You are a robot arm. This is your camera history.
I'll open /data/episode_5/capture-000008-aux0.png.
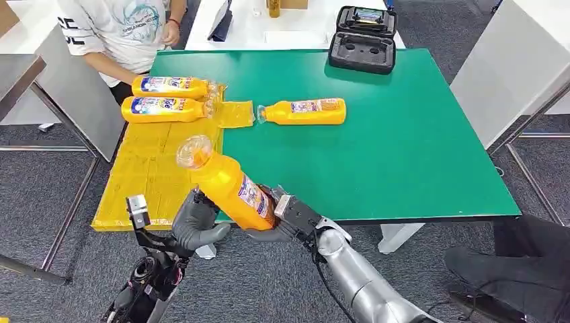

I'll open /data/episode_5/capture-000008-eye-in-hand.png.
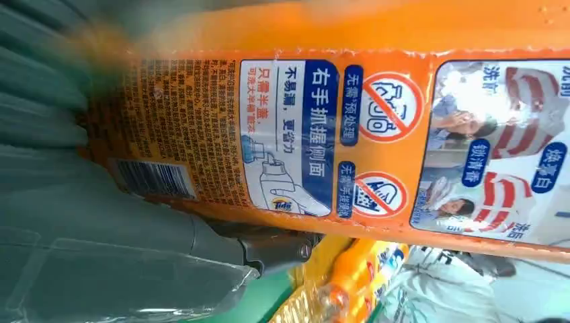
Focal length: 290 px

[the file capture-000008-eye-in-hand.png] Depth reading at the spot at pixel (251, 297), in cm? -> 41.7
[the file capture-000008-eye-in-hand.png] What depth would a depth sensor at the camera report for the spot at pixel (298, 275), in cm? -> 49.0
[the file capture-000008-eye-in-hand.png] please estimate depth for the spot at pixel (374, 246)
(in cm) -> 55.7
